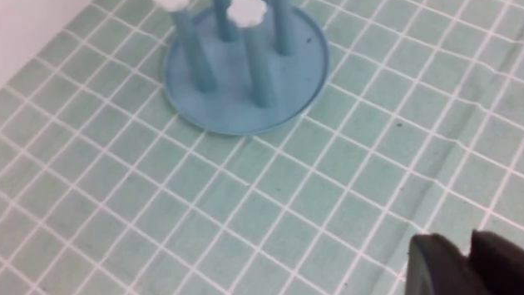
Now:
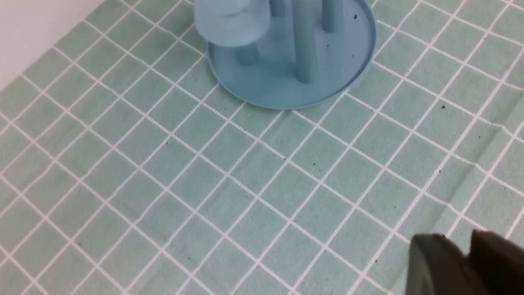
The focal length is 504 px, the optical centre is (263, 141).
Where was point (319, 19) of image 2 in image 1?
[273, 43]
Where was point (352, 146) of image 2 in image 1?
[314, 169]
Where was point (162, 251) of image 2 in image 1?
[129, 290]
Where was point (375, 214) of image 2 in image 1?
[341, 236]
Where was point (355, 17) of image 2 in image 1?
[308, 40]
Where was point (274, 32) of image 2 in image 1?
[231, 59]
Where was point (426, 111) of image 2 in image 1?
[383, 129]
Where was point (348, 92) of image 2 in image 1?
[306, 114]
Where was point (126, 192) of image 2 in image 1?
[89, 232]
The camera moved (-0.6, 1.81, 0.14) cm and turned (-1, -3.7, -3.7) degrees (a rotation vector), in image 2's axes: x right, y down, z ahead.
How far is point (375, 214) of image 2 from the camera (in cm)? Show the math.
In image 1: (341, 236)
Lens distortion: small
Corrected for the turn = (341, 236) rotated by (1, 3.7, 3.7) degrees = (368, 234)
Parallax in y = 234 - 214 = 20 px
Pixels from centre = 234 - 141 = 93 px
Depth = (focal length * move down - pixels from centre * move ahead) / parallax = (504 * 1.81 - 93 * 0.14) / 20 = (912.24 - 13.02) / 20 = 899.22 / 20 = 45.0 cm
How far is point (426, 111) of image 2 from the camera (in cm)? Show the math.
In image 1: (383, 129)
Lens distortion: small
Corrected for the turn = (383, 129) rotated by (1, 3.7, 3.7) degrees = (419, 129)
Parallax in y = 129 - 111 = 18 px
Pixels from centre = 129 - 141 = -12 px
Depth = (focal length * move down - pixels from centre * move ahead) / parallax = (504 * 1.81 - (-12) * 0.14) / 18 = (912.24 - (-1.68)) / 18 = 913.92 / 18 = 50.8 cm
